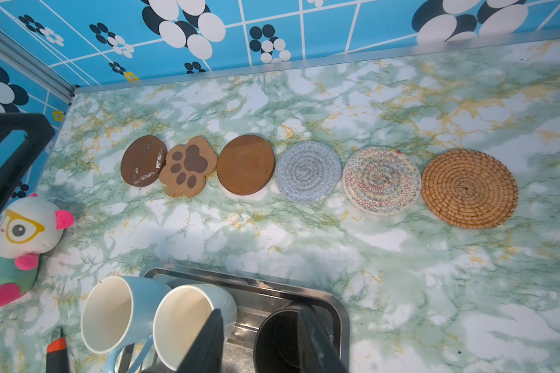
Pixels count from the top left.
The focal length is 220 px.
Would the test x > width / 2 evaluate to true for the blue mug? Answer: no
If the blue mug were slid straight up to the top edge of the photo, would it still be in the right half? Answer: no
